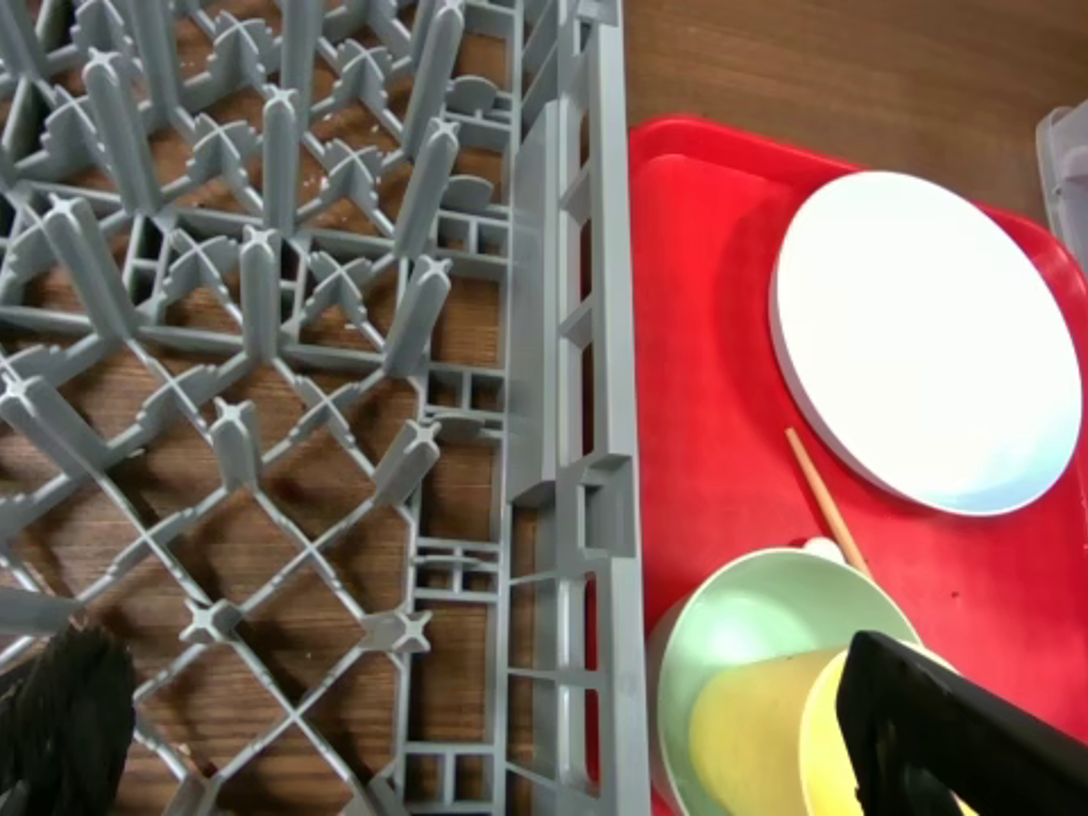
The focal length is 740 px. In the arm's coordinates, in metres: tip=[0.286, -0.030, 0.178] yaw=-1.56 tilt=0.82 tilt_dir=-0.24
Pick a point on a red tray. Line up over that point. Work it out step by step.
Red tray: pixel (1021, 585)
Spot straight below the gripper: (356, 663)
Offset right in the picture ≈ 0.322 m
Offset up in the picture ≈ 0.037 m
Picture right, in the arm's axes = (cos(yaw), sin(yaw)) = (cos(-1.56), sin(-1.56)) = (0.011, -1.000)
Picture up, in the arm's axes = (-sin(yaw), cos(yaw)) = (1.000, 0.011)
Move = offset right × picture right + offset up × picture up = 0.322 × (0.011, -1.000) + 0.037 × (1.000, 0.011) = (0.041, -0.322) m
Target = tip + move = (0.286, -0.030) + (0.041, -0.322) = (0.327, -0.352) m
Distance to move = √(0.041² + (-0.322)²) = 0.325 m
Lined up already (within 0.02 m)? 0.325 ≥ 0.02, so no
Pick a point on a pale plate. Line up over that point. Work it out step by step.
Pale plate: pixel (921, 332)
Spot straight below the gripper: (356, 663)
Offset right in the picture ≈ 0.286 m
Offset up in the picture ≈ 0.167 m
Picture right, in the arm's axes = (cos(yaw), sin(yaw)) = (cos(-1.56), sin(-1.56)) = (0.011, -1.000)
Picture up, in the arm's axes = (-sin(yaw), cos(yaw)) = (1.000, 0.011)
Move = offset right × picture right + offset up × picture up = 0.286 × (0.011, -1.000) + 0.167 × (1.000, 0.011) = (0.170, -0.284) m
Target = tip + move = (0.286, -0.030) + (0.170, -0.284) = (0.456, -0.314) m
Distance to move = √(0.170² + (-0.284)²) = 0.331 m
Lined up already (within 0.02 m)? 0.331 ≥ 0.02, so no
